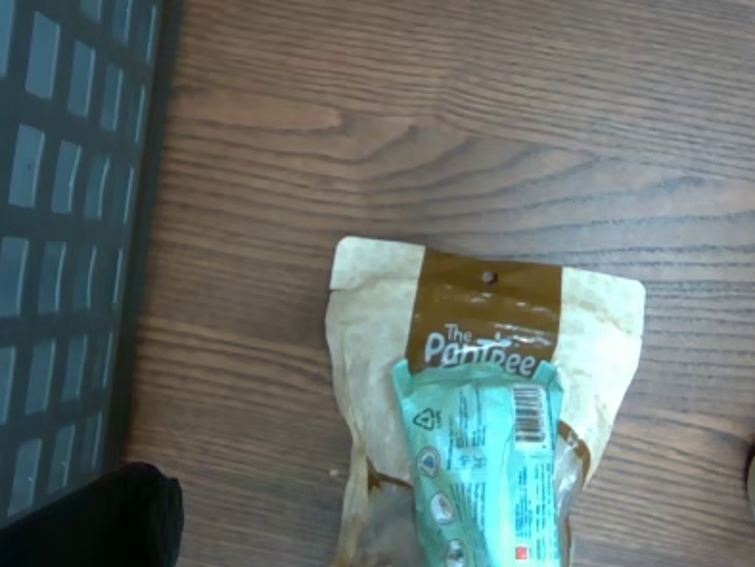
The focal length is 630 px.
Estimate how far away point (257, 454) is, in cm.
31.6
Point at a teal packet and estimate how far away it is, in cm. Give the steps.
Position in the image: (480, 412)
Edge pixels: (414, 494), (554, 490)
Size in pixels = √((554 − 414)² + (494 − 490)²) = 140 px
Actual size ≈ 6.0 cm
Distance from the camera = focal length × actual size ÷ size in pixels = 630 × 6.0 ÷ 140 = 27.0 cm
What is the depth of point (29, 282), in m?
0.207
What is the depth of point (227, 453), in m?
0.316
